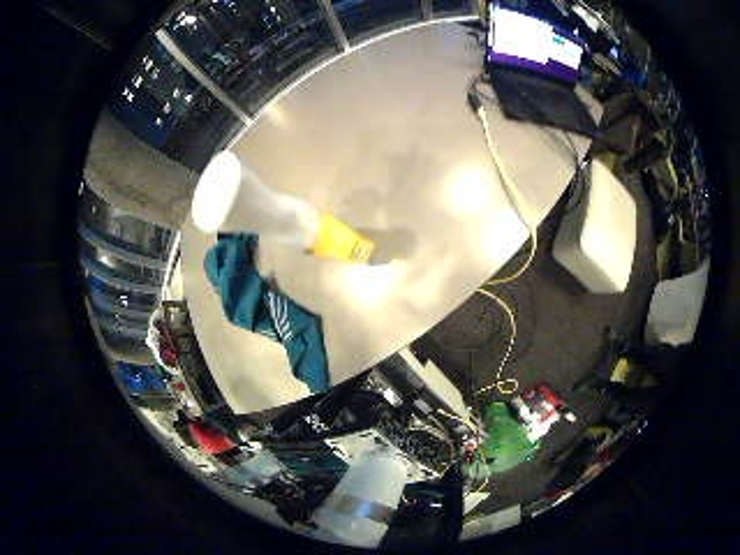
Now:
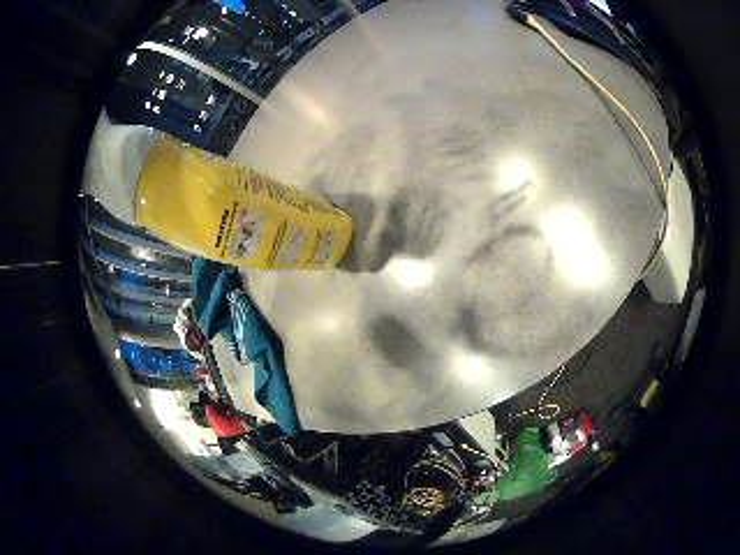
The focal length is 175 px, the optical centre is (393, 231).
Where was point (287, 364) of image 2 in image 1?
[326, 330]
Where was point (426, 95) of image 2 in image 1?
[406, 178]
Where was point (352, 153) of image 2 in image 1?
[367, 206]
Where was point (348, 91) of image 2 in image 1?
[355, 156]
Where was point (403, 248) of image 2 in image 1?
[398, 254]
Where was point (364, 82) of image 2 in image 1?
[367, 152]
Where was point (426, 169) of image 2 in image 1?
[406, 221]
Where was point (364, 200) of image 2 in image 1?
[377, 233]
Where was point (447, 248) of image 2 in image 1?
[415, 254]
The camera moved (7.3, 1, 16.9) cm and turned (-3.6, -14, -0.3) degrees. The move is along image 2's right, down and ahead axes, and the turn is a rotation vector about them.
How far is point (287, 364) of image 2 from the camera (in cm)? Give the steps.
Same point in image 1: (326, 330)
Lens distortion: too large to triangulate
Depth ≈ 15.5 cm
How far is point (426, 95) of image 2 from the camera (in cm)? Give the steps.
Same point in image 1: (406, 178)
Lens distortion: too large to triangulate
Depth ≈ 14.3 cm
